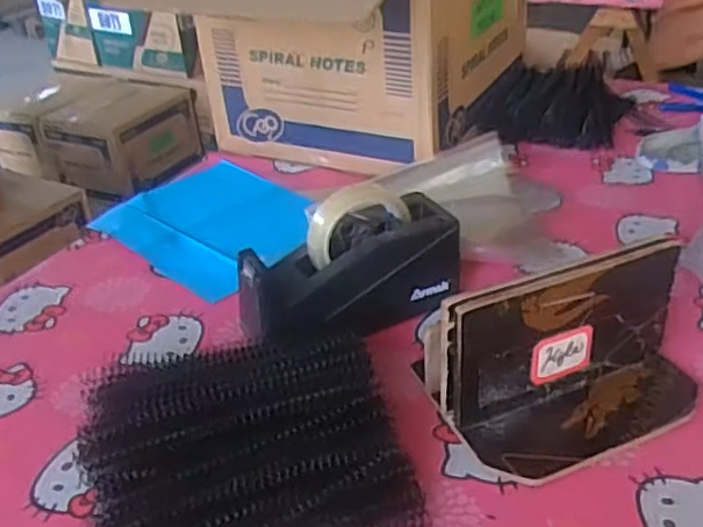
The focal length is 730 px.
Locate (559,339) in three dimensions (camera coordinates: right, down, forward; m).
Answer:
(0.161, 0.059, 0.559)

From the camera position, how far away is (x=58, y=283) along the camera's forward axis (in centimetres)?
81.4

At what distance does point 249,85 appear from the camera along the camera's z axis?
1.01 meters

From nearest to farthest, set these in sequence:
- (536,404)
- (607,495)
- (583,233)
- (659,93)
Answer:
(607,495)
(536,404)
(583,233)
(659,93)

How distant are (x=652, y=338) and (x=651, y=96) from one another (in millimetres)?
702

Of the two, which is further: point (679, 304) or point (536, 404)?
point (679, 304)

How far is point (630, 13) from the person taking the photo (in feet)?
6.92

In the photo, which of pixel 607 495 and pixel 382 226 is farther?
pixel 382 226

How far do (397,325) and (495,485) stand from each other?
7.16 inches

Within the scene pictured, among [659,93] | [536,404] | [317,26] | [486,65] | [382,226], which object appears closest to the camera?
[536,404]

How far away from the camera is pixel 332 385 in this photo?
0.57m

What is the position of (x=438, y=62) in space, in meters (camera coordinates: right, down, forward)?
(0.106, -0.245, 0.886)

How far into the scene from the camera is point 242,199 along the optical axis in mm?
945

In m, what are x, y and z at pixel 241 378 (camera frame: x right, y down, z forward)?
(-0.087, 0.092, 0.585)

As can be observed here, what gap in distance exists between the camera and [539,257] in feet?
2.51

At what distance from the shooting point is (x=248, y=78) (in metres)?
1.01

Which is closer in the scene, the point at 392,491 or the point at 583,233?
the point at 392,491

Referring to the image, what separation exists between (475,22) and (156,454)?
0.72m

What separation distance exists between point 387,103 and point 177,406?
19.94 inches

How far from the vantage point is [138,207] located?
37.01 inches

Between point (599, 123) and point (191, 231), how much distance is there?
1.945 feet

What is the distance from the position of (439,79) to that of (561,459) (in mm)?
531

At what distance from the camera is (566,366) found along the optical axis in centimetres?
57.2
